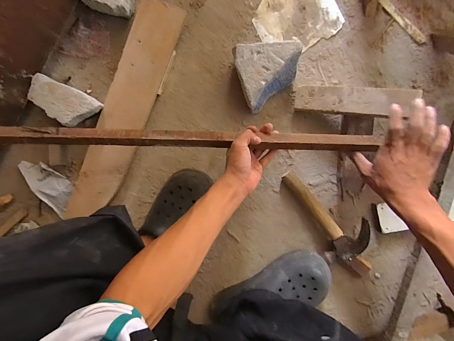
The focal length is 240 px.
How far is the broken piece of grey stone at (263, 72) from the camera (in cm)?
50.1
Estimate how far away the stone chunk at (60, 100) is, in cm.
53.0
